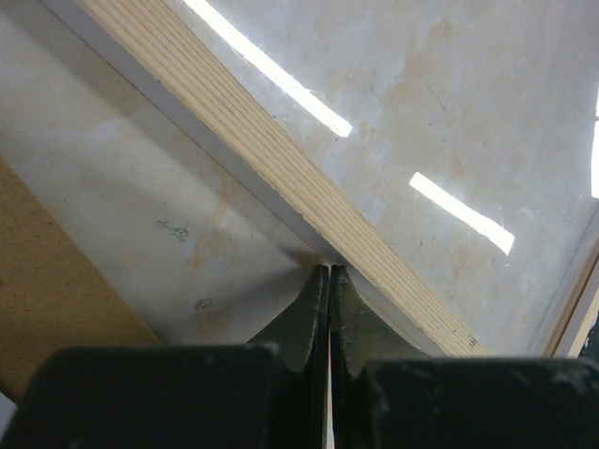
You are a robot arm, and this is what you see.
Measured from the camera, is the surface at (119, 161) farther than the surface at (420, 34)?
no
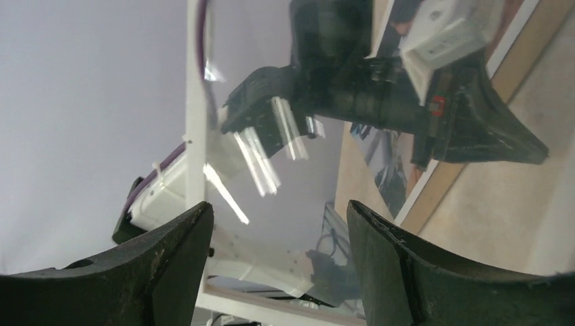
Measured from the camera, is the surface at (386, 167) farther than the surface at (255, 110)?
yes
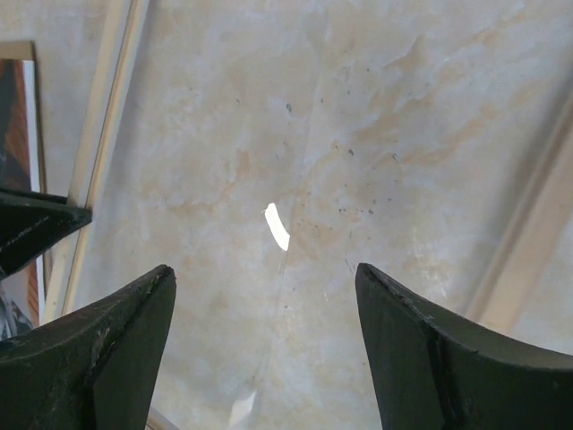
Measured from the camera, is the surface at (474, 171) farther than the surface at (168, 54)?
no
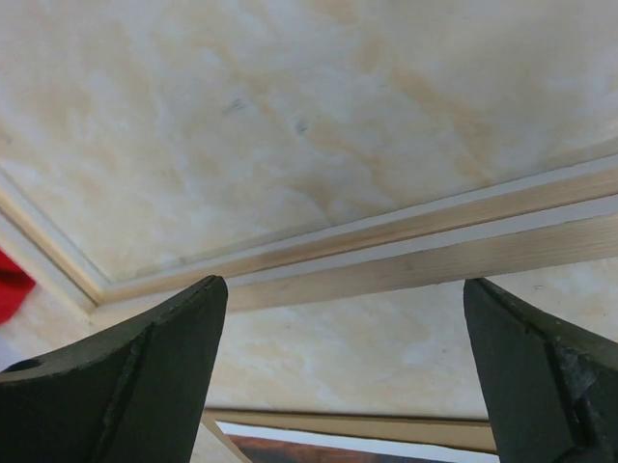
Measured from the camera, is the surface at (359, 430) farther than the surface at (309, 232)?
yes
